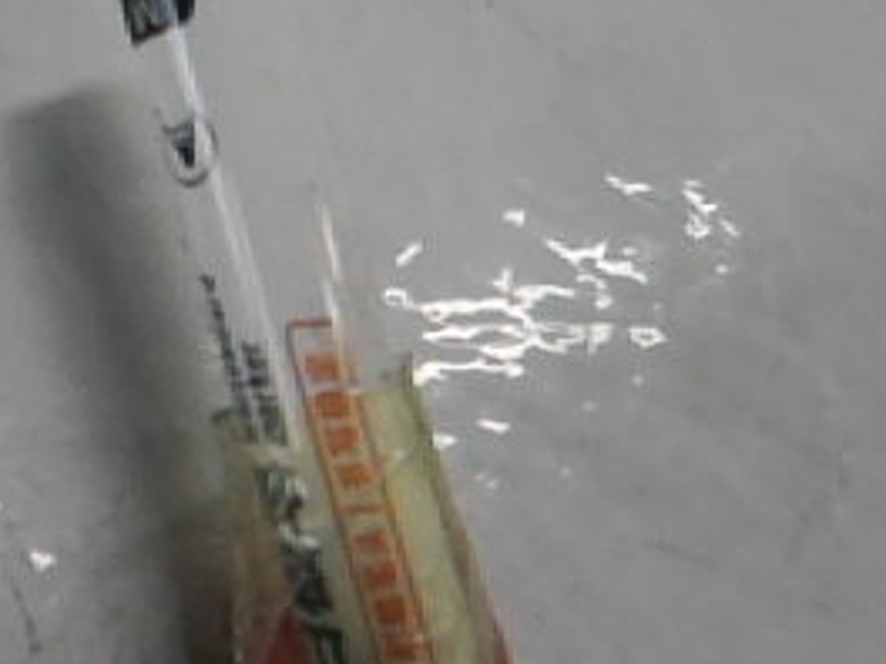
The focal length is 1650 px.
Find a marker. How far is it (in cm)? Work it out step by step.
Pixel: (320, 420)
Edge pixels: (283, 589), (462, 532)
Span in pixels = sqrt((462 - 283)^2 + (589 - 532)^2) = 188 px
Actual span ≈ 1.7 cm
Distance from the camera = focal length * actual span / span in pixels = 1650 * 1.7 / 188 = 14.9 cm
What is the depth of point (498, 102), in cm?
20.0
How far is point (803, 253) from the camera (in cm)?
22.6
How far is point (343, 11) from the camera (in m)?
0.189
